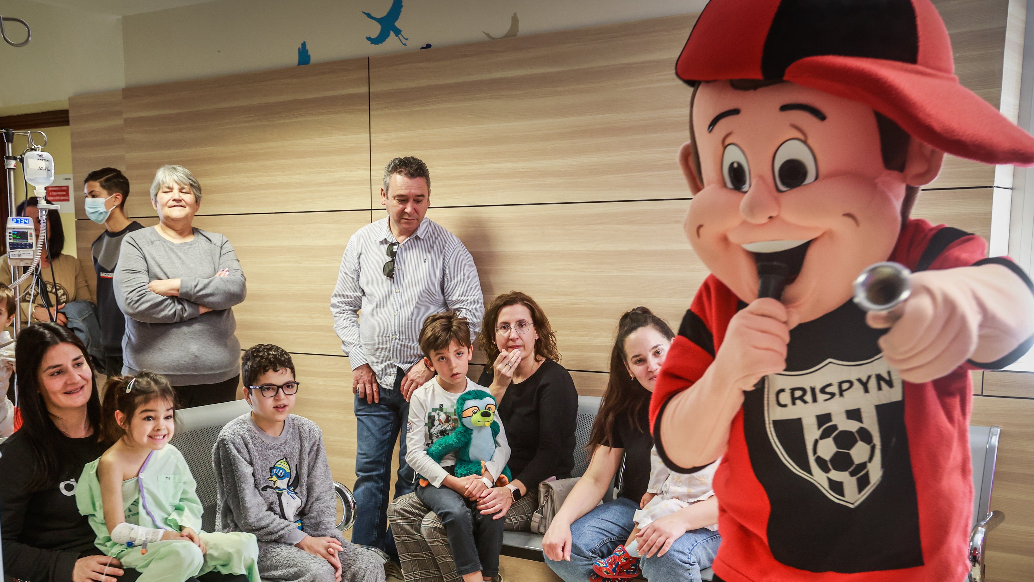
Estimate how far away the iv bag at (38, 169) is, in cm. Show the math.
Endpoints: (37, 150), (37, 188)
Actual span ≈ 12.9 cm
Span in pixels = 188 - 150 = 38 px
Focal length ≈ 910 px
Distance = focal length × actual span / span in pixels = 910 × 12.9 / 38 = 308.9 cm
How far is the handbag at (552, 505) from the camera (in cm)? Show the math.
Endpoints: (567, 478), (532, 532)
Actual span ≈ 21.7 cm
Span in pixels = √((567 - 532)² + (532 - 478)²) = 64 px
Distance = focal length × actual span / span in pixels = 910 × 21.7 / 64 = 308.5 cm
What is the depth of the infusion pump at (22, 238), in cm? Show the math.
Endpoints: (20, 216), (20, 265)
Actual span ≈ 16.2 cm
Span in pixels = 265 - 216 = 49 px
Distance = focal length × actual span / span in pixels = 910 × 16.2 / 49 = 300.9 cm
